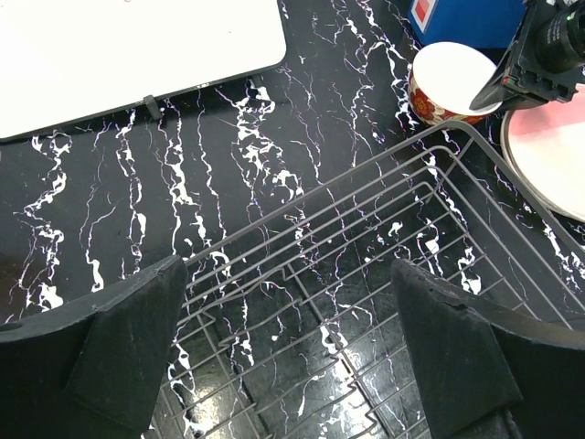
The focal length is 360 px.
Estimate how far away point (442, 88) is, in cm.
42.8
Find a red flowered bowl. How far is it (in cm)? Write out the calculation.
Pixel: (450, 72)
Endpoints: (408, 83), (486, 82)
Size in the image = sqrt((486 - 408)^2 + (83 - 82)^2) = 78 px
True size: about 9.5 cm
Distance = focal length * true size / size in the image = 360 * 9.5 / 78 = 43.8 cm
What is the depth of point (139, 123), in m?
0.48
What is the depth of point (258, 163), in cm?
45.8
